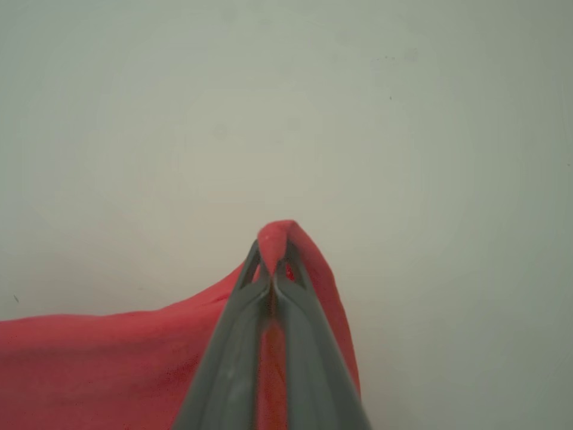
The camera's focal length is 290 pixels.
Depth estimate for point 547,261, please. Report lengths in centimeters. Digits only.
20.1
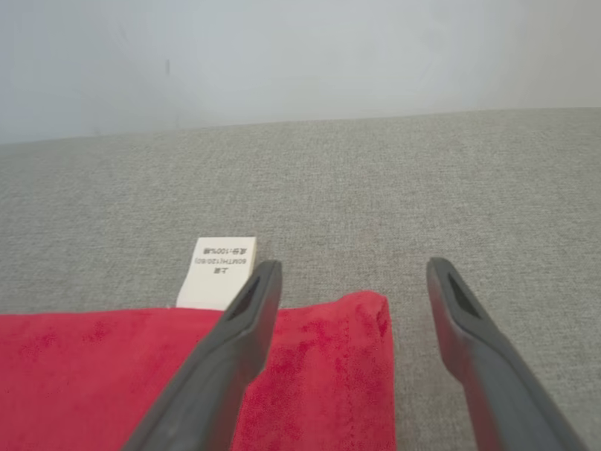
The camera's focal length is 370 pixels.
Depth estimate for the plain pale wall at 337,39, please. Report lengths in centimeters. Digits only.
38.1
